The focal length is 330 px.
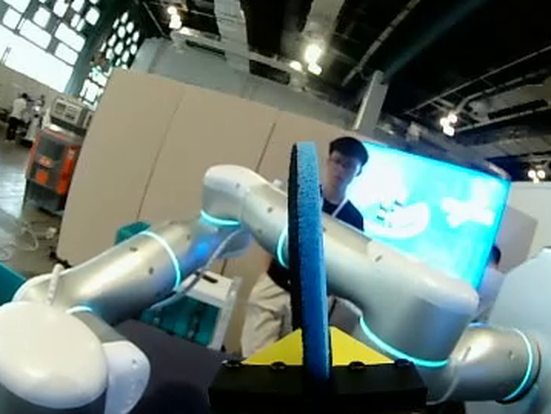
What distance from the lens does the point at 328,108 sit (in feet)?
22.59

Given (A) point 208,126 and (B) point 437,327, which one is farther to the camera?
(A) point 208,126

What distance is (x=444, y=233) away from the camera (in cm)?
162.0

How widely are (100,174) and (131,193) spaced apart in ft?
1.16

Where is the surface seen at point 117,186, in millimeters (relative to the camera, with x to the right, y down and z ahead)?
(-1245, -152, 2344)

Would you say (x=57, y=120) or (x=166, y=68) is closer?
(x=57, y=120)

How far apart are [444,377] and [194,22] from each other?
25.231ft

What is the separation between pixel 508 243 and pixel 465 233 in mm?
1090

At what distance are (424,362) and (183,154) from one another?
2.21 metres

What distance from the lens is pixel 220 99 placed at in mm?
2260

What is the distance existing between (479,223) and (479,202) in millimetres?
119

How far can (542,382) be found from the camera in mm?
292

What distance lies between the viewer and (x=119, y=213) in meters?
2.34

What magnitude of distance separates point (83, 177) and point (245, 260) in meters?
1.54

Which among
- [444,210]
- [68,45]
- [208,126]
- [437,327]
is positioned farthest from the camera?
[68,45]

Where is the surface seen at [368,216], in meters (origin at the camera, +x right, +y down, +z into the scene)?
(0.550, 0.056, 1.876)

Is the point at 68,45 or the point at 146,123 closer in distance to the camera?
the point at 146,123

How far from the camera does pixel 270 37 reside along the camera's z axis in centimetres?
601.9

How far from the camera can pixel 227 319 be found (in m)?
1.71

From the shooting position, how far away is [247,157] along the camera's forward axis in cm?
222.7

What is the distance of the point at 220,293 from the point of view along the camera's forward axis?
1764 millimetres

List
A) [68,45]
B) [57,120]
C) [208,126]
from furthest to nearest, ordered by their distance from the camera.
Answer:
[68,45]
[57,120]
[208,126]

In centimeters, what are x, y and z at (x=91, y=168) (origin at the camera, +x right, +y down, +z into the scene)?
(-153.2, -30.7, 237.5)
